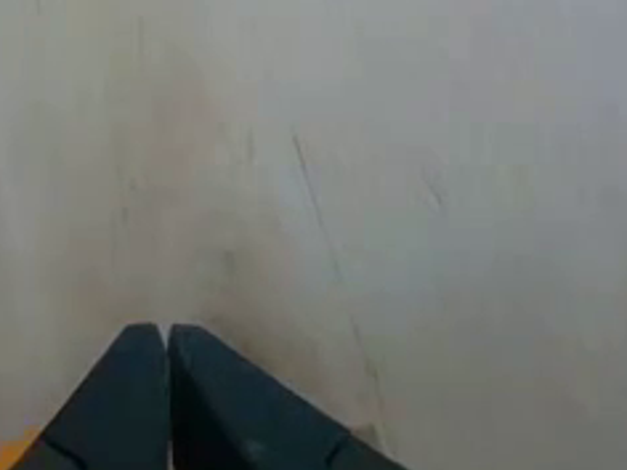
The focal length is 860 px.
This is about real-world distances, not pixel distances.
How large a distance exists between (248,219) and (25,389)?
1.72 inches

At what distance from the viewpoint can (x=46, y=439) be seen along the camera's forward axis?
2.82 inches

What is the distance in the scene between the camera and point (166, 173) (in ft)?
0.402

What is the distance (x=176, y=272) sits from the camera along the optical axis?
0.122 m

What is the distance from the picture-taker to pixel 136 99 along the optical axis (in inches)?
4.89

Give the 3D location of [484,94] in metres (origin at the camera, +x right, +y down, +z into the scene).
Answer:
(0.020, -0.017, 0.112)

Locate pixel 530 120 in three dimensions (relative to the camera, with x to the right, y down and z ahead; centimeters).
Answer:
(2.5, -1.4, 11.1)

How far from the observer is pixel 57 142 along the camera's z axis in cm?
12.7

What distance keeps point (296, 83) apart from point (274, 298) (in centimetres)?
2.9

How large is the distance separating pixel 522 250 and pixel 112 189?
55 mm

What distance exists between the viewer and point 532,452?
0.109 m

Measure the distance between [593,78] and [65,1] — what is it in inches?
2.89

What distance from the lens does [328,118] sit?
117 mm

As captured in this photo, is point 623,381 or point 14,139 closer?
point 623,381

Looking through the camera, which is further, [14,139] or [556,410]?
[14,139]

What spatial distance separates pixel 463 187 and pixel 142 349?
4.4 centimetres

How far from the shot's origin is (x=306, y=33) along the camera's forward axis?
118 mm

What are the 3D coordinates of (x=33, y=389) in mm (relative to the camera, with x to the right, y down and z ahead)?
(-42, 24, 127)

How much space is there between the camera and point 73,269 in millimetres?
126
